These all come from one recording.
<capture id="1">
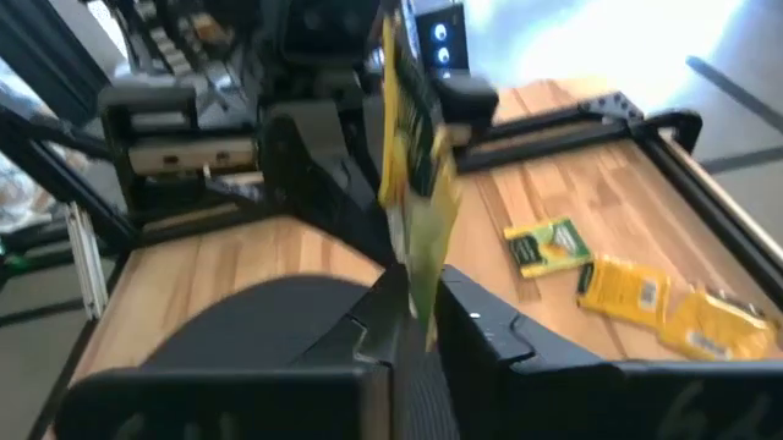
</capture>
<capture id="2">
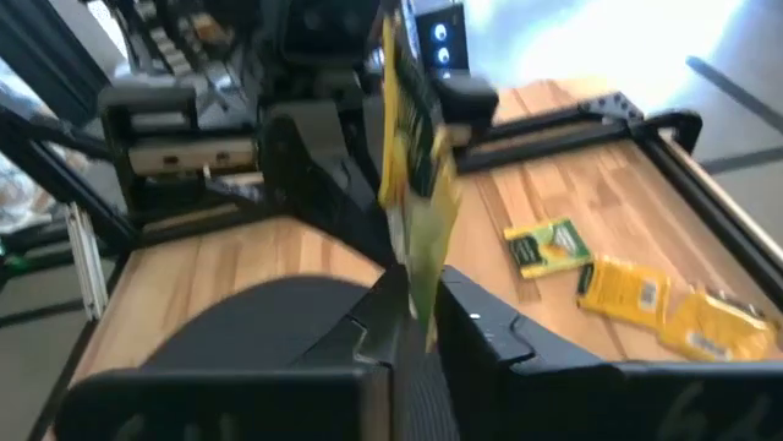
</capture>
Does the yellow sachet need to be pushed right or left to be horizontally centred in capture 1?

left

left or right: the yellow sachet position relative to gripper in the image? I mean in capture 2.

right

